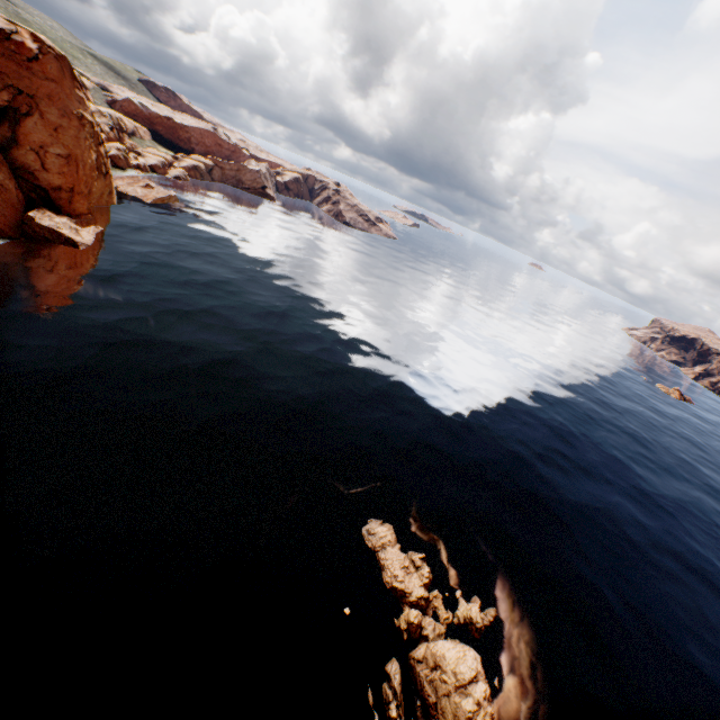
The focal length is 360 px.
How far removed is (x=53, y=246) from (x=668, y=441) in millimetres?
96692

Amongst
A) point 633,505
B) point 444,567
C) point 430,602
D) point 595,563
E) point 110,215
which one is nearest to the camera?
point 430,602

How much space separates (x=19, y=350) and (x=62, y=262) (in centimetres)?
1739

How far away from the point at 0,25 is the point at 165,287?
32.7 m

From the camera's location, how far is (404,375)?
47219 mm

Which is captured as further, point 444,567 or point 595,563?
point 595,563

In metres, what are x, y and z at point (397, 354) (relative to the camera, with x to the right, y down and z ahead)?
(5.43, -0.73, 51.84)

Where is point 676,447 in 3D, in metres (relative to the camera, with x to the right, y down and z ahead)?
(55.17, 15.19, 62.72)

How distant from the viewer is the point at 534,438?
4594 centimetres

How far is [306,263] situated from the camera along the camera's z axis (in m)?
72.9

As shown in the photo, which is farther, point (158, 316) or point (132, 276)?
point (132, 276)

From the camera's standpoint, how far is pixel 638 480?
4650 cm

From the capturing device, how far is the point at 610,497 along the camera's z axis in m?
40.5

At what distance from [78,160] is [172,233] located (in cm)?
1449

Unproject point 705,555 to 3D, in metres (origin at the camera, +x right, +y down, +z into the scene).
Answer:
(36.43, 20.55, 37.91)

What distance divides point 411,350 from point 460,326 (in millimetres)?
25303

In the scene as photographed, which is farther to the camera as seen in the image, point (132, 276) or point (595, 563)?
point (132, 276)

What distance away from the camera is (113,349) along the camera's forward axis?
30875mm

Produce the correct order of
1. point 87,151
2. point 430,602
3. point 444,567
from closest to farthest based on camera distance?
point 430,602, point 444,567, point 87,151

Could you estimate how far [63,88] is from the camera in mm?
45312

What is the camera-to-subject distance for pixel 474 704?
16.4 metres

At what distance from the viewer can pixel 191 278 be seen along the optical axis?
47938 millimetres

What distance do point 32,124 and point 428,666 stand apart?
66.1 m
